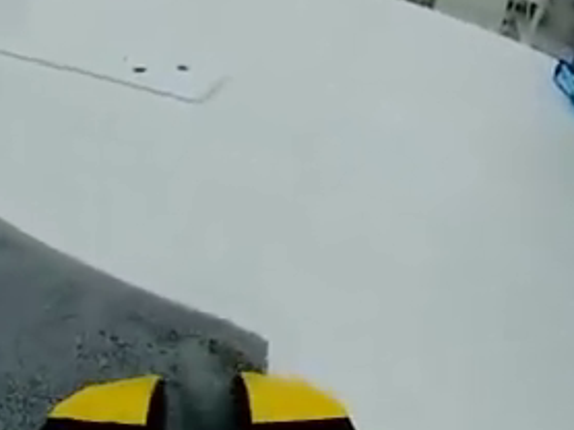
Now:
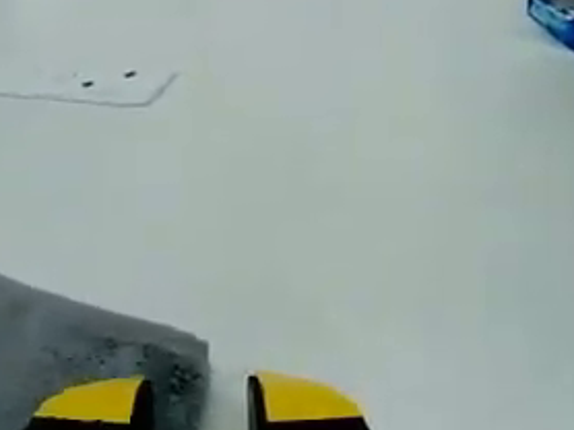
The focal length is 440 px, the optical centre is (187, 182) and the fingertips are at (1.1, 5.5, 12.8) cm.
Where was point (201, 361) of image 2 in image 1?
[260, 358]
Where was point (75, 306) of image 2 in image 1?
[130, 290]
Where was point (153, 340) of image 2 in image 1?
[220, 336]
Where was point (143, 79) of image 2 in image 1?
[195, 76]
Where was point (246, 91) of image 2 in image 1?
[294, 106]
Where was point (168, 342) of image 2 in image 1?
[234, 340]
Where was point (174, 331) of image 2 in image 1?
[238, 329]
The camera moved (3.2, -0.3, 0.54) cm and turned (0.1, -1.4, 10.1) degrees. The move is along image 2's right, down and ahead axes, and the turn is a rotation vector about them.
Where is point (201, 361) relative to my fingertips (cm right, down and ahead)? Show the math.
In image 1: (260, 358)
Lens distortion: large, but it mostly cancels out here
Without the rotation = (260, 358) rotated by (-0.1, 1.4, -10.1) degrees = (301, 343)
Shift in x = 301 - 201 = 100 px
Pixels from centre = 301 - 187 = 114 px
Depth = (focal length · move right - pixels from centre · move ahead) / shift = (440 · 3.2 - 114 · 0.54) / 100 = (1408 - 61.56) / 100 = 1346.44 / 100 = 13.5 cm
Right of the camera ≈ 0.4 cm
Down from the camera ≈ 5.8 cm
Offset = (right, down, depth) - fingertips = (0.4, 5.8, 13.5) - (1.1, 5.5, 12.8) = (-0.7, 0.3, 0.7) cm
Is that point where the fingertips would close? maybe
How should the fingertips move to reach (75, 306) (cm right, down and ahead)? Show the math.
In image 1: (130, 290)
Lens distortion: small
Without the rotation = (130, 290) rotated by (-0.1, 1.4, -10.1) degrees = (161, 298)
Shift in x = 161 - 75 = 86 px
Pixels from centre = 161 - 187 = -26 px
Depth = (focal length · move right - pixels from centre · move ahead) / shift = (440 · 3.2 - (-26) · 0.54) / 86 = (1408 - (-14.04)) / 86 = 1422.04 / 86 = 16.5 cm
Right of the camera ≈ -4.5 cm
Down from the camera ≈ 4.9 cm
Offset = (right, down, depth) - fingertips = (-4.5, 4.9, 16.5) - (1.1, 5.5, 12.8) = (-5.6, -0.6, 3.7) cm
Is that point where the fingertips would close? no
